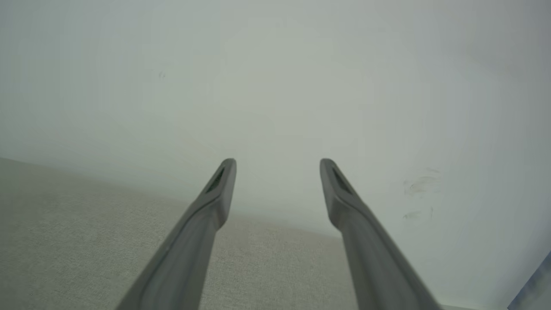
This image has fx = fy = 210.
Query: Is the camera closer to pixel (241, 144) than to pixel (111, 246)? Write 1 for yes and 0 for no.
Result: 0
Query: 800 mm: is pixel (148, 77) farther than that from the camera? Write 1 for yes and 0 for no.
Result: 0
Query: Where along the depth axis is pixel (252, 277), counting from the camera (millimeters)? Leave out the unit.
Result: 310
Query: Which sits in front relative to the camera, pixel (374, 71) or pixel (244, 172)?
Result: pixel (374, 71)
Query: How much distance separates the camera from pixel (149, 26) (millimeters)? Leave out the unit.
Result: 518
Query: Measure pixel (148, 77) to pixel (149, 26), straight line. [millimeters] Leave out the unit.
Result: 125
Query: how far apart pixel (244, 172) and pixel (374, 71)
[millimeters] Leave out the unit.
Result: 421
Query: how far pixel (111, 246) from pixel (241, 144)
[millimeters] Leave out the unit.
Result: 351
